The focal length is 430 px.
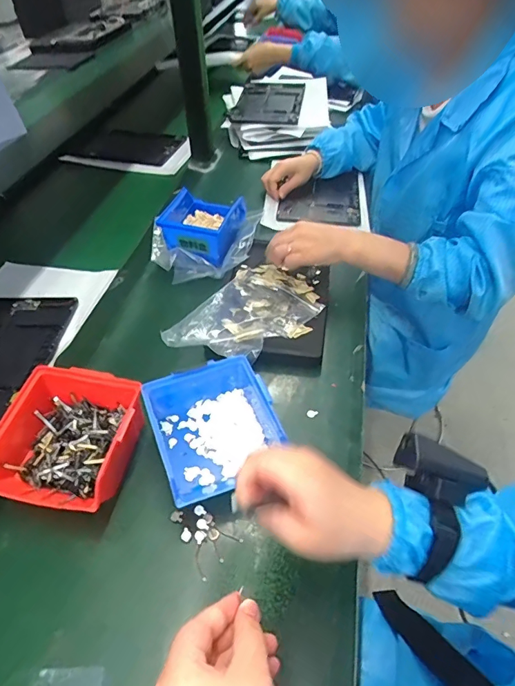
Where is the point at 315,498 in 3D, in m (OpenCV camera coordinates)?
(0.041, 0.108, 0.301)

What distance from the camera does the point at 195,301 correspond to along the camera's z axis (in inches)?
26.08

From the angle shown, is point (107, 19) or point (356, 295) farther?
point (107, 19)

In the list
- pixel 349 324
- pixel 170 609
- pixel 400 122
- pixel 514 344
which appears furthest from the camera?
pixel 514 344

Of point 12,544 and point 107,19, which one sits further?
point 107,19

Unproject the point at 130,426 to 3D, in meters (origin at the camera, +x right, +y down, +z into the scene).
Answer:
(-0.127, 0.083, 0.432)

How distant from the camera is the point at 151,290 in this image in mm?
652

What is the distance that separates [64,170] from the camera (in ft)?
3.214

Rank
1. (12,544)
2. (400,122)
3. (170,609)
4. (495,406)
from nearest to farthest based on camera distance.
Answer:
(170,609) → (12,544) → (400,122) → (495,406)

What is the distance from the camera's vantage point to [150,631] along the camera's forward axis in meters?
0.367

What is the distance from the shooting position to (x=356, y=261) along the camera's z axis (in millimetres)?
623

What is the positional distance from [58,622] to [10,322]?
0.408 meters

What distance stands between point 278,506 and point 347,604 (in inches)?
6.10

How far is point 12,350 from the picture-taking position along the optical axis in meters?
0.579

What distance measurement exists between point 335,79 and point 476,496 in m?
1.188

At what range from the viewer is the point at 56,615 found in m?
0.377

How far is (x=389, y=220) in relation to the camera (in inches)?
30.99

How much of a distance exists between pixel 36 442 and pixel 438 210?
0.647 meters

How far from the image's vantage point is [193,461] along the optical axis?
0.471 metres

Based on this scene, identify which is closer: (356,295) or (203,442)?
(203,442)

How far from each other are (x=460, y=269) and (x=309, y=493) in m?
0.403

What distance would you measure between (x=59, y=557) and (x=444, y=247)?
1.894 ft

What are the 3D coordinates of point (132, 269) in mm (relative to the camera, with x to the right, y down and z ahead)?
(-200, -118, 694)
